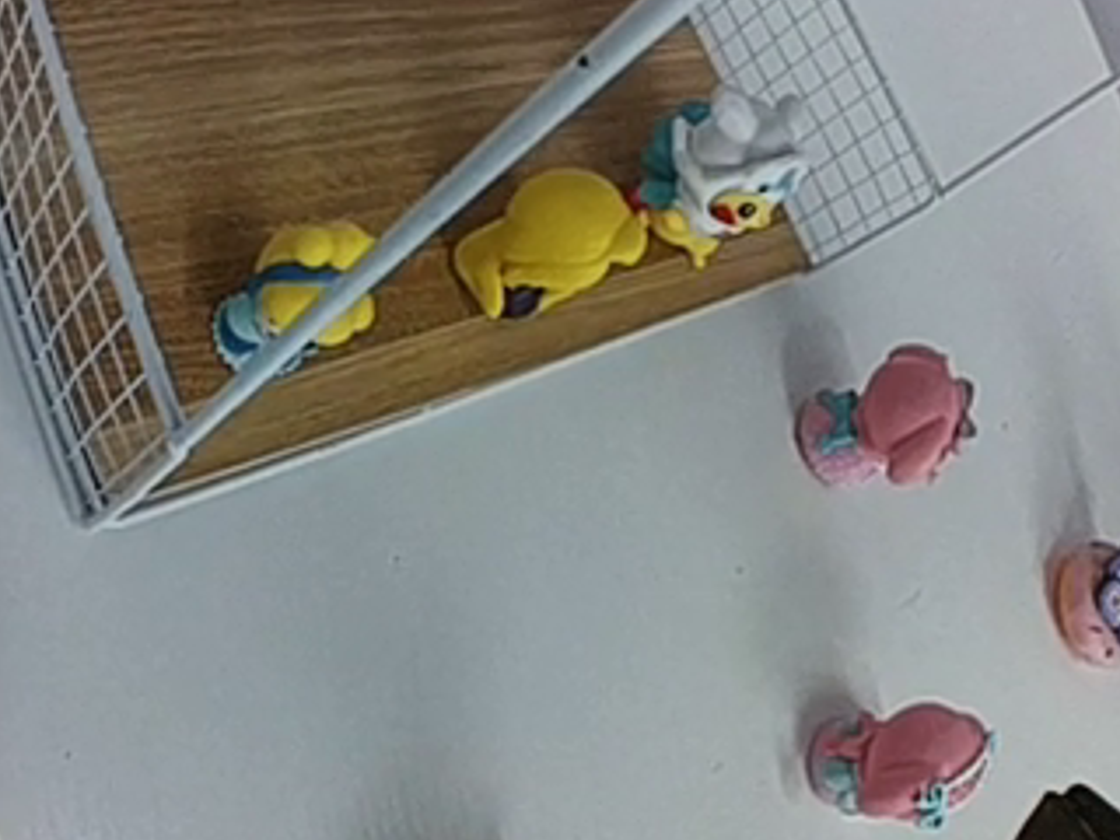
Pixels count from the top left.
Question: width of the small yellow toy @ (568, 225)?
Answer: around 3.4 cm

